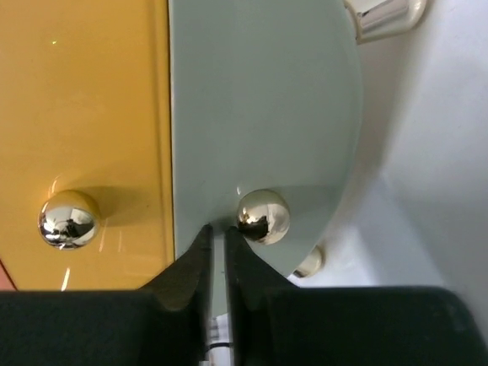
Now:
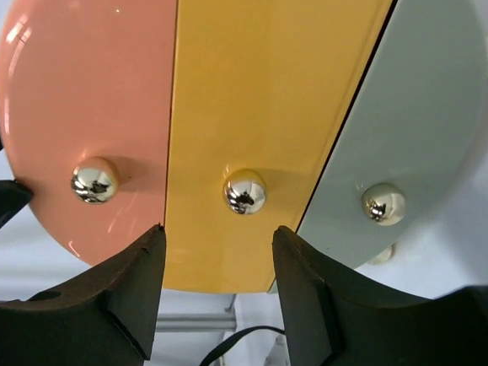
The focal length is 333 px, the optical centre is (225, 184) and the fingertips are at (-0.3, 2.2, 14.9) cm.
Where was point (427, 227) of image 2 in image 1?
[347, 231]
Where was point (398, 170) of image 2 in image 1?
[275, 174]
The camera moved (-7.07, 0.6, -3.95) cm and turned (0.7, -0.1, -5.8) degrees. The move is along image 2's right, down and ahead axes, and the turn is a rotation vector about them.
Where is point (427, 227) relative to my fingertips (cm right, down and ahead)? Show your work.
Same point in image 1: (347, 231)
Lens distortion: small
With the camera's turn undone = (347, 231) rotated by (-0.7, 0.1, 5.8) degrees = (342, 247)
Parallax in x = 342 - 427 = -85 px
Pixels from centre = 342 - 225 = 117 px
Depth = (focal length · move right - pixels from centre · move ahead) / parallax = (333 · (-7.07) - 117 · (-3.95)) / (-85) = (-2354.31 - (-462.15)) / (-85) = -1892.16 / (-85) = 22.3 cm
Right of the camera ≈ 13.8 cm
Down from the camera ≈ 2.9 cm
Offset = (right, down, depth) - fingertips = (13.8, 2.9, 22.3) - (-0.3, 2.2, 14.9) = (14.1, 0.7, 7.4) cm
Between the fingers? no
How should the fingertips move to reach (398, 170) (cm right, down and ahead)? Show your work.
Same point in image 1: (275, 174)
Lens distortion: small
With the camera's turn undone = (275, 174) rotated by (-0.7, 0.1, 5.8) degrees = (276, 183)
Parallax in x = 276 - 398 = -122 px
Pixels from centre = 276 - 225 = 51 px
Depth = (focal length · move right - pixels from centre · move ahead) / parallax = (333 · (-7.07) - 51 · (-3.95)) / (-122) = (-2354.31 - (-201.45)) / (-122) = -2152.86 / (-122) = 17.6 cm
Right of the camera = (x - centre x) · depth / focal length = (398 - 225) · 17.6 / 333 = 9.1 cm
Down from the camera = (y - centre y) · depth / focal length = (170 - 184) · 17.6 / 333 = -0.7 cm
Offset = (right, down, depth) - fingertips = (9.1, -0.7, 17.6) - (-0.3, 2.2, 14.9) = (9.4, -2.9, 2.7) cm
Between the fingers? no
